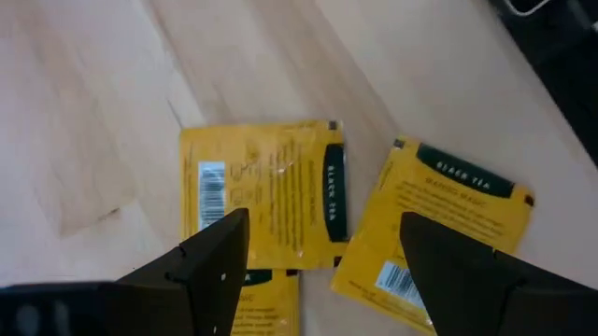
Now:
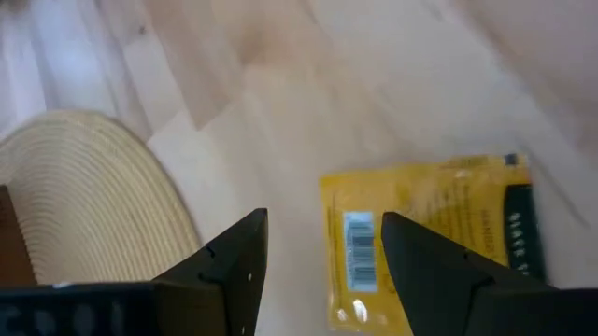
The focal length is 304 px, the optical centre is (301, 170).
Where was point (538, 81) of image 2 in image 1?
[187, 62]
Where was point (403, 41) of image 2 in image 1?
[103, 14]
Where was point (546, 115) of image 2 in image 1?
[189, 87]
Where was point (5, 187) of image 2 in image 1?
out of view
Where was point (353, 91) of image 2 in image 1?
[59, 50]
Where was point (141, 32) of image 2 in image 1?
out of view
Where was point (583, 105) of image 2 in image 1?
[209, 83]
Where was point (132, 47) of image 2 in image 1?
out of view
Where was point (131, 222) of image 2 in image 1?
out of view
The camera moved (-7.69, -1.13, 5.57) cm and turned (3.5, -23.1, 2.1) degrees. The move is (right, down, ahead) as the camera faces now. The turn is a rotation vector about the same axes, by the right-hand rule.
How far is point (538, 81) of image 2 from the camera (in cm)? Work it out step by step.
In image 1: (187, 62)
Lens distortion: small
Corrected for the turn = (187, 62) rotated by (-3.5, 23.1, -2.1) degrees = (312, 91)
Disparity in x = 312 - 538 = -226 px
Pixels from centre = 312 - 301 = 11 px
Depth = (focal length * move right - pixels from centre * move ahead) / disparity = (304 * (-7.69) - 11 * 5.57) / (-226) = (-2337.76 - 61.27) / (-226) = -2399.03 / (-226) = 10.6 cm
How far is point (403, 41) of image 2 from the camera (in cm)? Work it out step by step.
In image 1: (103, 14)
Lens distortion: small
Corrected for the turn = (103, 14) rotated by (-3.5, 23.1, -2.1) degrees = (246, 62)
Disparity in x = 246 - 403 = -157 px
Pixels from centre = 246 - 301 = -55 px
Depth = (focal length * move right - pixels from centre * move ahead) / disparity = (304 * (-7.69) - (-55) * 5.57) / (-157) = (-2337.76 - (-306.35)) / (-157) = -2031.41 / (-157) = 12.9 cm
